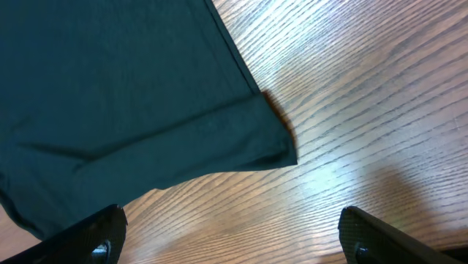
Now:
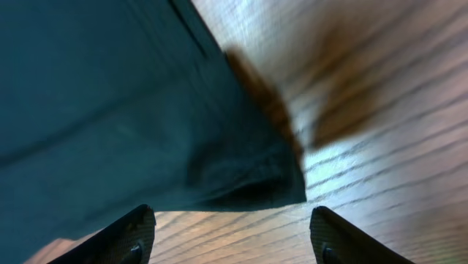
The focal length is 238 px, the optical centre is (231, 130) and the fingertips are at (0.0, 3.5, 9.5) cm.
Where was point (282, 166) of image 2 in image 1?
[285, 144]
